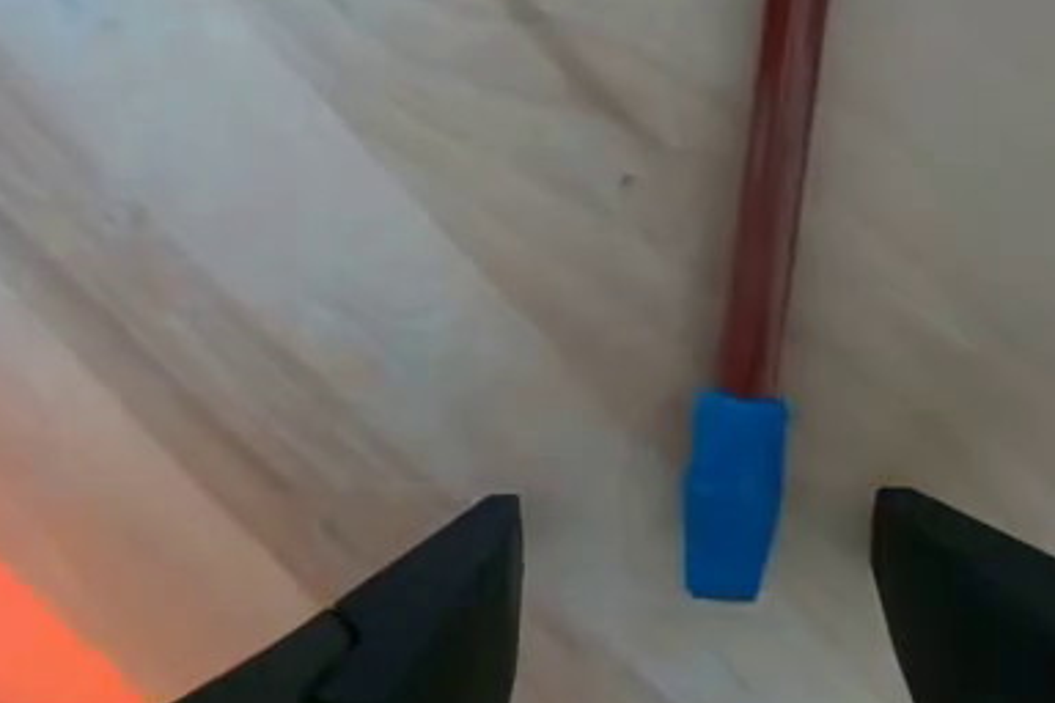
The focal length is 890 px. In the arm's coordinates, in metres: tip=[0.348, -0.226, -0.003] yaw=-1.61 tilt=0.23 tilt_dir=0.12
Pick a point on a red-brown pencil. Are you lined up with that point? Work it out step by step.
Red-brown pencil: pixel (784, 135)
Where the gripper would land: (693, 518)
Error right in the picture: about 0.009 m
Error up in the picture: about 0.045 m
Picture right, in the arm's axes = (cos(yaw), sin(yaw)) = (cos(-1.61), sin(-1.61)) = (-0.039, -0.999)
Picture up, in the arm's axes = (-sin(yaw), cos(yaw)) = (0.999, -0.039)
Move = error right * picture right + error up * picture up = 0.009 * (-0.039, -0.999) + 0.045 * (0.999, -0.039) = (0.045, -0.011) m
New position = tip + move = (0.348, -0.226) + (0.045, -0.011) = (0.393, -0.237) m
Length of the move = sqrt(0.045^2 + (-0.011)^2) = 0.046 m
Lined up (within 0.02 m)? 0.046 >= 0.02, so no
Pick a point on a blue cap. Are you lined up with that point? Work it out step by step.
Blue cap: pixel (729, 498)
Where the gripper would land: (693, 518)
Error right in the picture: about 0.004 m
Error up in the picture: about 0.003 m
Picture right, in the arm's axes = (cos(yaw), sin(yaw)) = (cos(-1.61), sin(-1.61)) = (-0.039, -0.999)
Picture up, in the arm's axes = (-sin(yaw), cos(yaw)) = (0.999, -0.039)
Move = error right * picture right + error up * picture up = 0.004 * (-0.039, -0.999) + 0.003 * (0.999, -0.039) = (0.003, -0.004) m
New position = tip + move = (0.348, -0.226) + (0.003, -0.004) = (0.351, -0.230) m
Length of the move = sqrt(0.003^2 + (-0.004)^2) = 0.005 m
Lined up (within 0.02 m)? 0.005 < 0.02, so yes
